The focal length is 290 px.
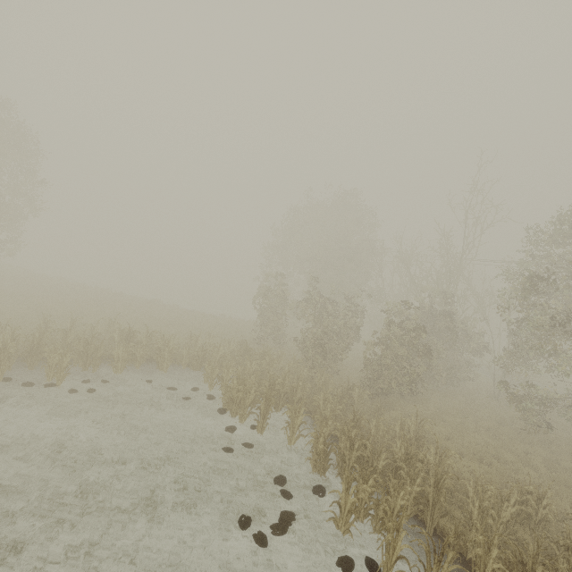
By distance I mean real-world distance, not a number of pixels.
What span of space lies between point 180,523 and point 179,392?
6.60 meters

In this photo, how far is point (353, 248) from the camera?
30172 mm

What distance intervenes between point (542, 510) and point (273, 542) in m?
7.55

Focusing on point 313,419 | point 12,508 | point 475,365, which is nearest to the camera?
point 12,508

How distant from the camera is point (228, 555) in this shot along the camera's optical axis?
6.54 m

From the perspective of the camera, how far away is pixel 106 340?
1571cm

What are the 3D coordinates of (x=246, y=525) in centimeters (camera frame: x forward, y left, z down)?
(699, 97, 585)

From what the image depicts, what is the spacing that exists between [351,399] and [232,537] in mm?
8590

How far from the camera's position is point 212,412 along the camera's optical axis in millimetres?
12156

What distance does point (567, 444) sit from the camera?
50.7ft

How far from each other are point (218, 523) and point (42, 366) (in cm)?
960

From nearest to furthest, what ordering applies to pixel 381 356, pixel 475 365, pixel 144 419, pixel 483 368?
pixel 144 419
pixel 381 356
pixel 475 365
pixel 483 368

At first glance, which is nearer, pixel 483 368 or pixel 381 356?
pixel 381 356

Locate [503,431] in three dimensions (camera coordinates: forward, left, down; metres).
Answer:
(14.59, -11.10, 7.41)

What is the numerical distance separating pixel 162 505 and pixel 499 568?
8.00 metres

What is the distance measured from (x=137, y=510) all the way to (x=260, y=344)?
47.2 ft

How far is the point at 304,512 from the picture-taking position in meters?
8.10

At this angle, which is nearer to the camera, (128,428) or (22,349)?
(128,428)

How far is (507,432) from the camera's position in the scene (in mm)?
15336

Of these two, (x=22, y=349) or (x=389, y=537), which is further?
(x=22, y=349)

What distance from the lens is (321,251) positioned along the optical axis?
28812 mm
